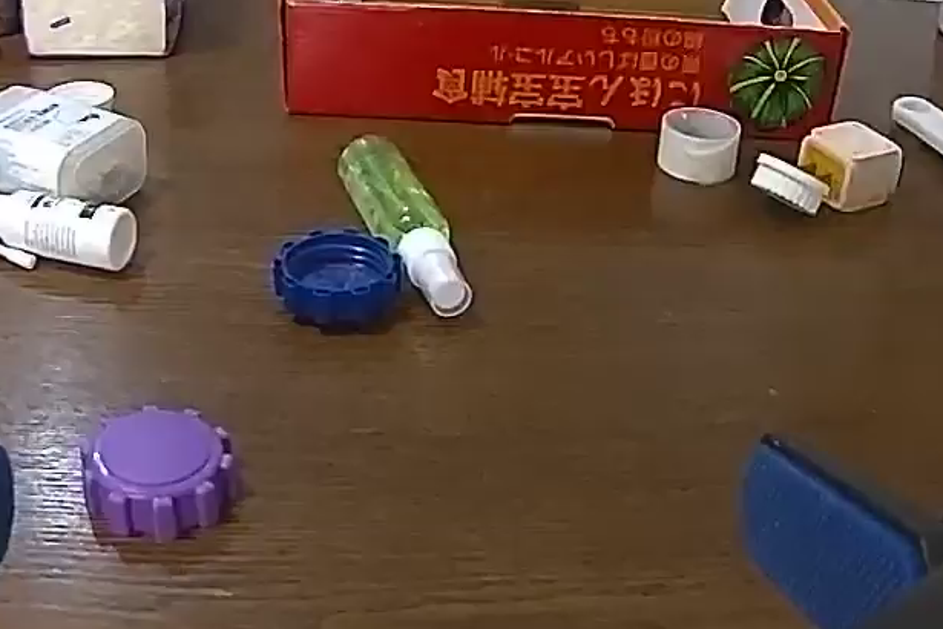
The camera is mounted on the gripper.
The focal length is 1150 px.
<question>How wide does the hand have to open to take the purple cap located at (x=160, y=477)?
A. 52 mm
B. 28 mm</question>
<answer>A.</answer>
<question>Compute the norm of the vector from the purple cap located at (x=160, y=477) to the red cardboard box located at (x=407, y=14).
A. 338 mm
B. 216 mm
C. 88 mm
D. 138 mm</question>
<answer>A.</answer>
<question>Not the pixel distance, the real one: how far is the blue cap located at (x=330, y=276) from the cream cube located at (x=850, y=158)?
A. 163 mm
B. 278 mm</question>
<answer>B.</answer>
<question>For the cream cube and the purple cap located at (x=160, y=477), which is farther from the camera?
A. the purple cap
B. the cream cube</question>
<answer>B.</answer>
